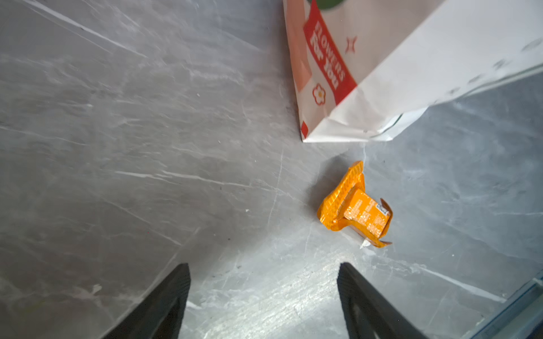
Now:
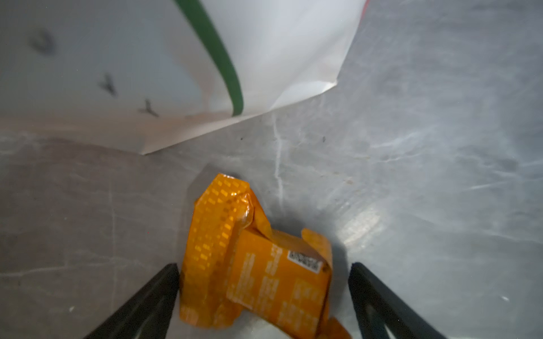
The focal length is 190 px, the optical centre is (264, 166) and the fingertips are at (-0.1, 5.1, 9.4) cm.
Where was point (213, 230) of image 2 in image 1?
[347, 184]
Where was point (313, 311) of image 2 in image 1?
[380, 229]
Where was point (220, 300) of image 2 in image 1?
[340, 217]
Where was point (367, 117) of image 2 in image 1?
[402, 157]
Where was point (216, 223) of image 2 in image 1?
[349, 180]
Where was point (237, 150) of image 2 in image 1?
[346, 154]
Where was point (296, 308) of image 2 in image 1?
[374, 227]
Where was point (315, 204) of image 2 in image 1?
[378, 190]
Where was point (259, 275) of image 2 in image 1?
[362, 210]
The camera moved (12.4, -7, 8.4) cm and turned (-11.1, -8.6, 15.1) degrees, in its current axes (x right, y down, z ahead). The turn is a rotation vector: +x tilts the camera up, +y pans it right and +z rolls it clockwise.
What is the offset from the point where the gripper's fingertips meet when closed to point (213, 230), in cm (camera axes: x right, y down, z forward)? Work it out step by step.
Same point in image 1: (347, 184)
Lens distortion: small
Corrected for the turn = (347, 184) rotated by (11.1, 8.6, -15.1) degrees = (382, 119)
Parallax in x = 382 - 213 = 169 px
Pixels from centre = 382 - 264 = 118 px
Depth = (focal length * move right - pixels from centre * move ahead) / parallax = (190 * 12.4 - 118 * 8.4) / 169 = (2356 - 991.2) / 169 = 1364.8 / 169 = 8.1 cm
Right of the camera = (x - centre x) * depth / focal length = (213 - 264) * 8.1 / 190 = -2.2 cm
Down from the camera = (y - centre y) * depth / focal length = (230 - 166) * 8.1 / 190 = 2.7 cm
From the fingertips = (right, down, depth) - fingertips = (-2.2, 2.7, 8.1) - (-0.1, 5.1, 9.4) = (-2.1, -2.4, -1.3) cm
Between the fingers? no
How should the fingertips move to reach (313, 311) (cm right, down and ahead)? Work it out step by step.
Same point in image 1: (380, 229)
Lens distortion: small
Corrected for the turn = (380, 229) rotated by (11.1, 8.6, -15.1) degrees = (428, 157)
Parallax in y = 157 - 311 = -154 px
Pixels from centre = 157 - 166 = -9 px
Depth = (focal length * move down - pixels from centre * move ahead) / parallax = (190 * (-7) - (-9) * 8.4) / (-154) = (-1330 - (-75.6)) / (-154) = -1254.4 / (-154) = 8.1 cm
Right of the camera: about 2.1 cm
Down from the camera: about 5.8 cm
From the fingertips = (right, down, depth) - fingertips = (2.1, 5.8, 8.1) - (-0.1, 5.1, 9.4) = (2.2, 0.7, -1.3) cm
Between the fingers? maybe
